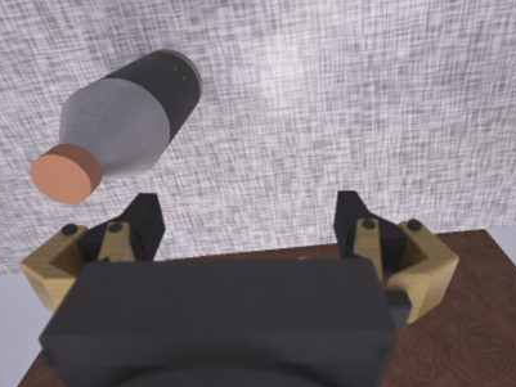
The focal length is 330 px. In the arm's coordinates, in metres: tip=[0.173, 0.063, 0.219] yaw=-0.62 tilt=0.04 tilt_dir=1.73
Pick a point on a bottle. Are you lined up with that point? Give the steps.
Bottle: at (119, 125)
Spot straight below the gripper: (267, 76)
Gap right in the image ≈ -0.083 m
Gap up in the image ≈ 0.008 m (measured parallel to the ground, though from here the point appears below the landing spot)
Image right, in the arm's axes = (cos(yaw), sin(yaw)) = (cos(-0.62), sin(-0.62)) = (0.814, -0.581)
Image up, in the arm's axes = (-sin(yaw), cos(yaw)) = (0.581, 0.814)
Move = gap right × image right + gap up × image up = -0.083 × (0.814, -0.581) + 0.008 × (0.581, 0.814) = (-0.063, 0.055) m
Target = tip + move = (0.173, 0.063) + (-0.063, 0.055) = (0.110, 0.118) m
Length of the move = √((-0.063)² + 0.055²) = 0.084 m
Lined up (within 0.02 m)? 0.084 ≥ 0.02, so no
